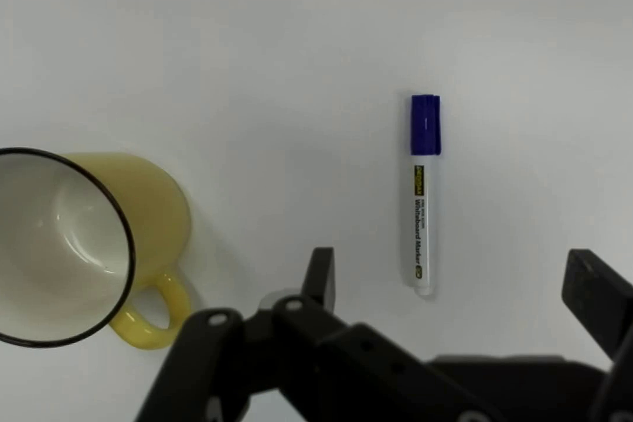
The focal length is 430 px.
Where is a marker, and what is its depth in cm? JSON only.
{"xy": [425, 103], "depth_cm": 26.7}
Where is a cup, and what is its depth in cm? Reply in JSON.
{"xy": [91, 210], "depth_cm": 28.3}
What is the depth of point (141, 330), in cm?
22.8
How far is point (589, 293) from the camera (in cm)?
14.3
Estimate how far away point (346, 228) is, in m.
0.29
